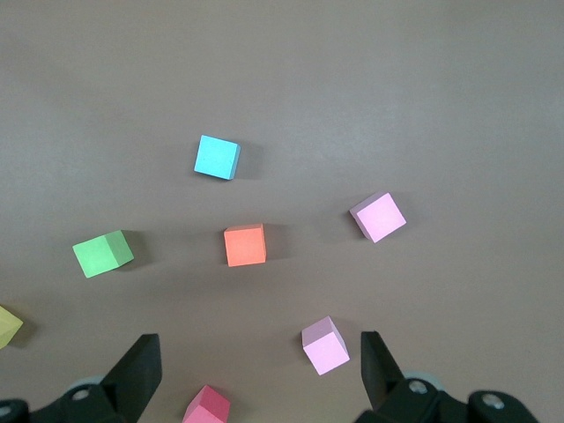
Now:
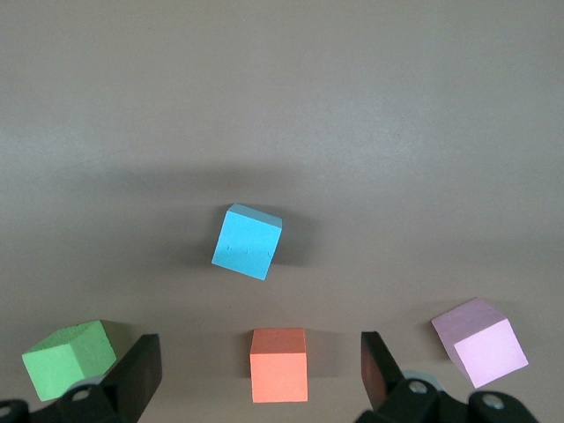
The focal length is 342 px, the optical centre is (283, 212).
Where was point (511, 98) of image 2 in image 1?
[381, 55]
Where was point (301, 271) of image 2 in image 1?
[256, 182]
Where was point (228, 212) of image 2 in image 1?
[202, 136]
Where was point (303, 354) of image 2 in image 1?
[260, 228]
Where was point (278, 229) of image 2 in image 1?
[235, 145]
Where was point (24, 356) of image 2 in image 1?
[74, 247]
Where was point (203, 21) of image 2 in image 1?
[178, 20]
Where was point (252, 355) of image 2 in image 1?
[226, 233]
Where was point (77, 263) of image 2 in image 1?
[103, 190]
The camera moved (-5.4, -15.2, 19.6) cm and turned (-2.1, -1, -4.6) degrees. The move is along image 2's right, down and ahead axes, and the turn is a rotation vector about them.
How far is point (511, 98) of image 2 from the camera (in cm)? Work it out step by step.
Same point in image 1: (381, 55)
Lens distortion: small
Without the rotation = (381, 55) rotated by (2.1, 1, 4.6) degrees = (402, 48)
Parallax in x = 402 - 511 = -109 px
Pixels from centre = 402 - 283 = 119 px
Depth = (focal length * move right - pixels from centre * move ahead) / parallax = (342 * (-5.4) - 119 * 19.6) / (-109) = (-1846.8 - 2332.4) / (-109) = -4179.2 / (-109) = 38.3 cm
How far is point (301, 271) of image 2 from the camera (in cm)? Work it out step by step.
Same point in image 1: (256, 182)
Lens distortion: small
Without the rotation = (256, 182) rotated by (2.1, 1, 4.6) degrees = (265, 168)
Parallax in y = 168 - 271 = -103 px
Pixels from centre = 168 - 212 = -44 px
Depth = (focal length * move down - pixels from centre * move ahead) / parallax = (342 * (-15.2) - (-44) * 19.6) / (-103) = (-5198.4 - (-862.4)) / (-103) = -4336 / (-103) = 42.1 cm
